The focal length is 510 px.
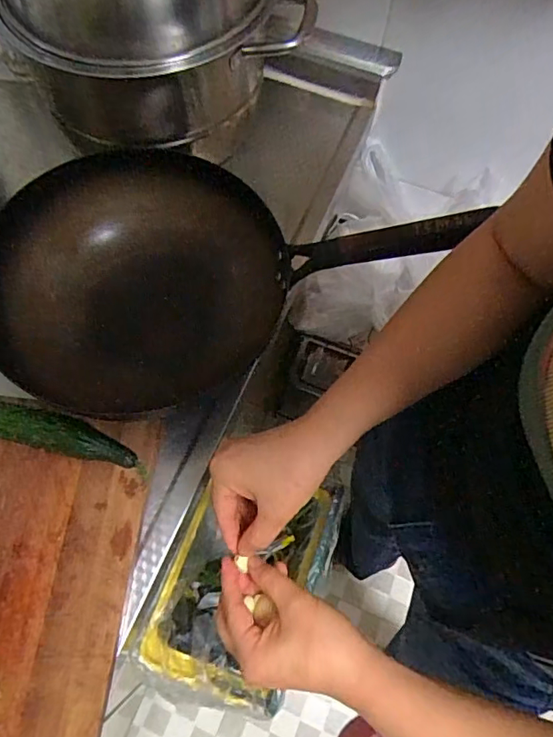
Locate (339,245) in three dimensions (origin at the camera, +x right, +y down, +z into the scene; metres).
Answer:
(0.060, -0.119, 0.491)

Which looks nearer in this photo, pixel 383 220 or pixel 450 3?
pixel 450 3

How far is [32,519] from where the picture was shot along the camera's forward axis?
1.509 ft

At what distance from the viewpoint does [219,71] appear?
0.502 m

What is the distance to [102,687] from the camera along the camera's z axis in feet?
1.356

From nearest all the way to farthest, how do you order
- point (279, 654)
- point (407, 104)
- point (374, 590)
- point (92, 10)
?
point (279, 654), point (92, 10), point (407, 104), point (374, 590)

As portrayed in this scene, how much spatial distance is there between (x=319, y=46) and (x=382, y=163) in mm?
194

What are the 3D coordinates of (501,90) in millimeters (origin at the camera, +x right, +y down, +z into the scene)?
(306, -380, 699)

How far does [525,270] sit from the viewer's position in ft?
1.184

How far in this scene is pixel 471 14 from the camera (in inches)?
24.05

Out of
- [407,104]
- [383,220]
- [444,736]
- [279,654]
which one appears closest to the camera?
[444,736]

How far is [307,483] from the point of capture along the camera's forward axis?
0.385 m

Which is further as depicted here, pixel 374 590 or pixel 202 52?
pixel 374 590

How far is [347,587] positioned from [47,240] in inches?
39.57

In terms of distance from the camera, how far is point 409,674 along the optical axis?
0.347 m

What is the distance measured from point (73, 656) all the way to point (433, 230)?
0.486 meters

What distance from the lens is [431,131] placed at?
74.9 cm

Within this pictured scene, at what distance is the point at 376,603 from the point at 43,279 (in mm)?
1018

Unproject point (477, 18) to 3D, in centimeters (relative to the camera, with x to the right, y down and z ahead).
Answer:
(24.1, -42.3, 61.5)

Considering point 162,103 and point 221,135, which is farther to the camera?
point 221,135

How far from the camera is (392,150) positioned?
0.772 metres

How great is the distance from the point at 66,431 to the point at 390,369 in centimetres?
29.2

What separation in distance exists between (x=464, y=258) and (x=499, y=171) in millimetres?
462
